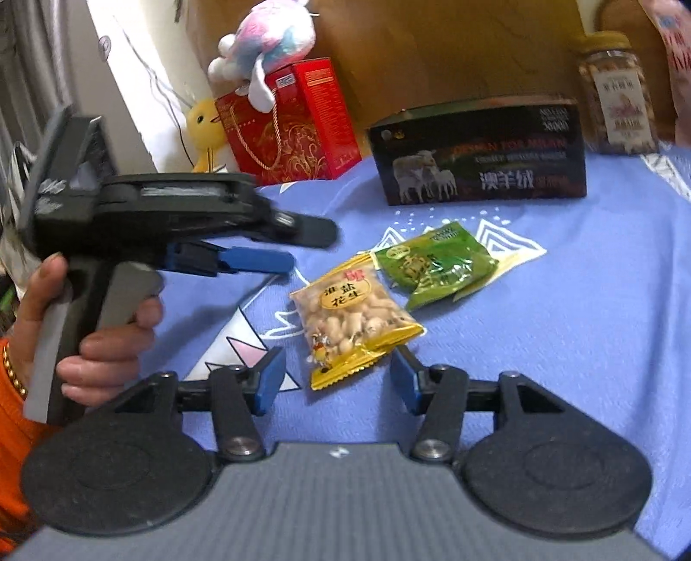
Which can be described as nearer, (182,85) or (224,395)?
(224,395)

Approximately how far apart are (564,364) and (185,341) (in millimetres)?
287

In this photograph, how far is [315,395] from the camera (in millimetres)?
170

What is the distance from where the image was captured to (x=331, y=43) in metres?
0.418

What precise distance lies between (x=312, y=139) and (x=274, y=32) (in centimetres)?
17.5

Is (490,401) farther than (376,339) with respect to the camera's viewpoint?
No

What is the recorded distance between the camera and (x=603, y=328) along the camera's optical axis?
0.129 meters

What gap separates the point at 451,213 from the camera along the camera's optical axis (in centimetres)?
26.6

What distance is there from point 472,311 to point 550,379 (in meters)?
0.065

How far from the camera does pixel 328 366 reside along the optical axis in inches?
6.44

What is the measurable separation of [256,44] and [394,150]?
27.7 cm

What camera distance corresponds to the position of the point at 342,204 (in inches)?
14.52

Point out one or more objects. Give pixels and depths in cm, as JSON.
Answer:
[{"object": "blue cloth", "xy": [583, 344], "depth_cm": 13.0}, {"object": "peanut packet", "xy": [353, 319], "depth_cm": 17.4}, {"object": "dark box", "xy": [479, 155], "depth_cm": 23.8}]

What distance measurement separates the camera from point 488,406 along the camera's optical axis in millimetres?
84

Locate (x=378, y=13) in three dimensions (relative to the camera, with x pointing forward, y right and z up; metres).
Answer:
(0.351, 0.060, 0.396)

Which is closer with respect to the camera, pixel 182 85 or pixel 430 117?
pixel 430 117

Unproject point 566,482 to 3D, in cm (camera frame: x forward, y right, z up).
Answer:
(3.9, 4.2, -3.7)

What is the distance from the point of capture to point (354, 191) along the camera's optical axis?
392mm
